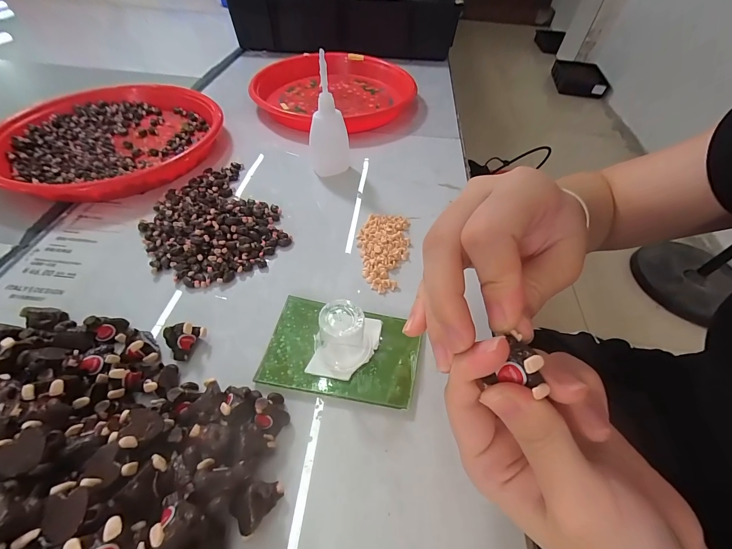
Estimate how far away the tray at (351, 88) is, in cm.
47.2
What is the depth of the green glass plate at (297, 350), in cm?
21.7
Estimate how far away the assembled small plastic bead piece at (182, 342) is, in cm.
21.0
